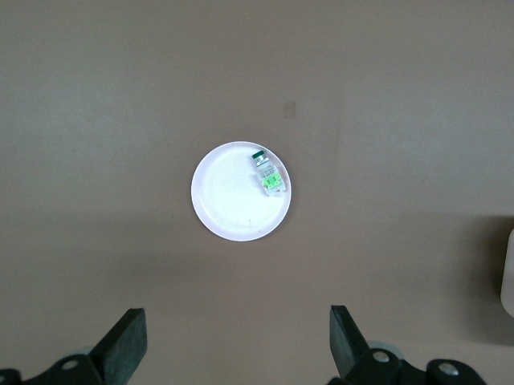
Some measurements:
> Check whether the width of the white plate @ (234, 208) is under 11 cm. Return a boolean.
False
